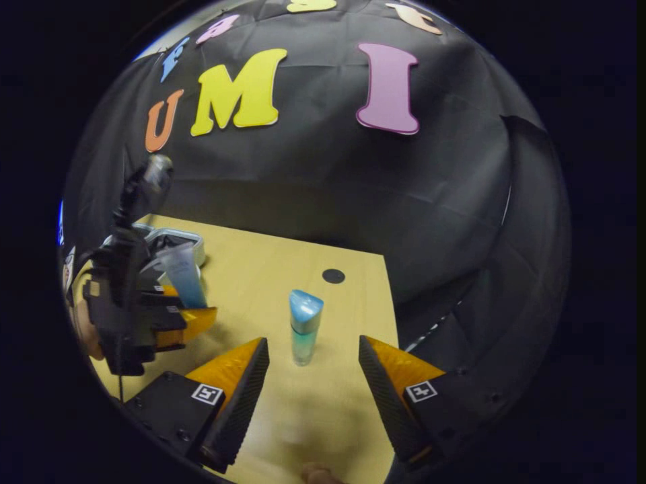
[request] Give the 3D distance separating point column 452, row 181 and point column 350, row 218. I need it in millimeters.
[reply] 356 millimetres.
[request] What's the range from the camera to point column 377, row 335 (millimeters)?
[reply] 373 millimetres.
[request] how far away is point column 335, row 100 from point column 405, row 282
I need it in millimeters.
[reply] 731 millimetres.
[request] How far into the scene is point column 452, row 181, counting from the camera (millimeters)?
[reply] 578 millimetres.
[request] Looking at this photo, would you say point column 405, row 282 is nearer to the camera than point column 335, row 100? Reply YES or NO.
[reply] NO.
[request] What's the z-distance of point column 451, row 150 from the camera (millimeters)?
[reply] 537 millimetres.
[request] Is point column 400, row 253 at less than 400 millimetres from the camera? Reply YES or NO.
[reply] NO.
